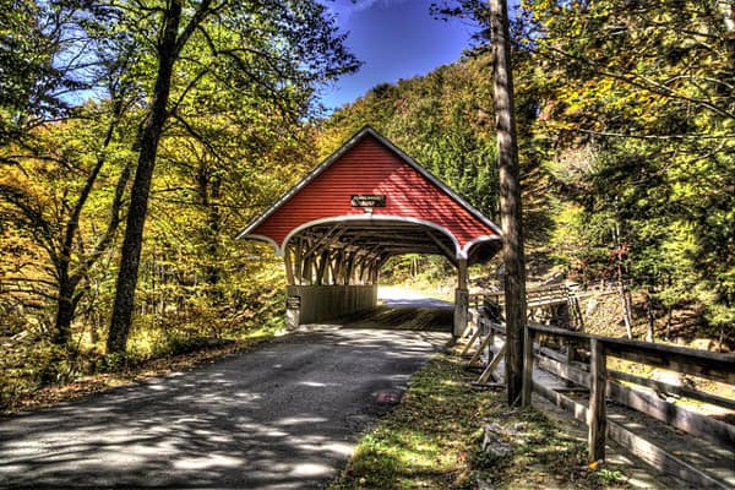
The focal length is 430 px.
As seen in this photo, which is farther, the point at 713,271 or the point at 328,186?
the point at 328,186

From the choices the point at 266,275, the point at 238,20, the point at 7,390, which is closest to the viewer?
the point at 7,390

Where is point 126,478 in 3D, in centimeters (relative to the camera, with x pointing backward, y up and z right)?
(-375, -205, -211)

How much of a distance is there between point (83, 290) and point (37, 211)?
2693 mm

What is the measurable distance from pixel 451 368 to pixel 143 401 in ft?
18.9

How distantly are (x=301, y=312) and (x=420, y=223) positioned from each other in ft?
17.3

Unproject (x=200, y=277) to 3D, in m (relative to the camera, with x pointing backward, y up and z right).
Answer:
(-15.77, -1.20, -6.18)

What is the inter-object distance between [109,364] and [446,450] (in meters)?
6.83

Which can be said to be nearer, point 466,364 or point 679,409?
point 679,409

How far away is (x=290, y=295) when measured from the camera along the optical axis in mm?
14875

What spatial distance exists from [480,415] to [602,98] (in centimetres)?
643

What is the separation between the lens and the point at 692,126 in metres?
8.83

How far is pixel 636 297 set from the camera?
1047 inches

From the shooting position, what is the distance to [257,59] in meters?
11.0

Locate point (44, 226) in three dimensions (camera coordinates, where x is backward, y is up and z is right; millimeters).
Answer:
(-8539, 380, -6458)

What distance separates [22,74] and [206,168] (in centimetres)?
688

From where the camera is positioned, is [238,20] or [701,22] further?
[238,20]

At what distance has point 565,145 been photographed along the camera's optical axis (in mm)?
9219

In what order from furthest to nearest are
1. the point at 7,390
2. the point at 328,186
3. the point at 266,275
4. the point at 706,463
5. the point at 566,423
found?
the point at 266,275 → the point at 328,186 → the point at 7,390 → the point at 566,423 → the point at 706,463

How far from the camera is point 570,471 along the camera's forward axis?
3.47 meters

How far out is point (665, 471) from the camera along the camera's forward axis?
277 centimetres

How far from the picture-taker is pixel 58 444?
4477 millimetres

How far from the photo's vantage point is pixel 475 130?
118 ft
